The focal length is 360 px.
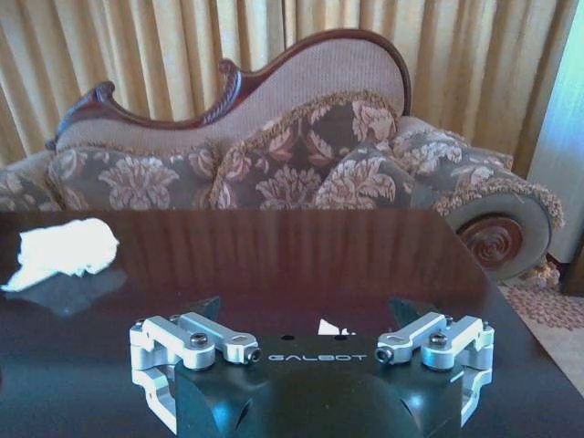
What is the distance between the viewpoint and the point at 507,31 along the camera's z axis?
6.404ft

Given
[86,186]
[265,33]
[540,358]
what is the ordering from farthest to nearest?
[265,33], [86,186], [540,358]

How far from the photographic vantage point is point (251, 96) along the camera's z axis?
1597 mm

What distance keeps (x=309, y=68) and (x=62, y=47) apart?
150.2 cm

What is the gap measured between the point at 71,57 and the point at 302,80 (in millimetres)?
1443

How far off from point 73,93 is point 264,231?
2.22 meters

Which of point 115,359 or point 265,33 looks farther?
point 265,33

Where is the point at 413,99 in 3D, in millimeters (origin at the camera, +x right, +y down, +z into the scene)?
(741, -720, 2097)

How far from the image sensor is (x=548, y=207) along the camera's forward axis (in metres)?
0.86

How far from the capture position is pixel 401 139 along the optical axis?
1.33m

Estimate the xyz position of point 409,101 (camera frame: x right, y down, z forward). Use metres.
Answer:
(0.544, -0.540, 1.597)

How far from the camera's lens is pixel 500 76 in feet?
6.74

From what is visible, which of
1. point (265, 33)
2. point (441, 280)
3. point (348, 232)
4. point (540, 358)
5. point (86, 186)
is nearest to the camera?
point (540, 358)

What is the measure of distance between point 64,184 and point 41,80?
1.09m

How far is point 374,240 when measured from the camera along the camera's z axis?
0.47m

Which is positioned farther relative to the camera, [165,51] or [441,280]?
[165,51]

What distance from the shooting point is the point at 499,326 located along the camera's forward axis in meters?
0.33

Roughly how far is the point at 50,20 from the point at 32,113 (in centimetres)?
56.0

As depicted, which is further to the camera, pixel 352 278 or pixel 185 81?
pixel 185 81

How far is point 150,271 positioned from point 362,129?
1.11 m

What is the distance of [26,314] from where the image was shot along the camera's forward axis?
35.2 centimetres

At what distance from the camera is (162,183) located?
4.873 feet

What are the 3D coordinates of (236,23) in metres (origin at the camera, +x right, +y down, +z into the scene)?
(-0.273, -1.063, 1.898)
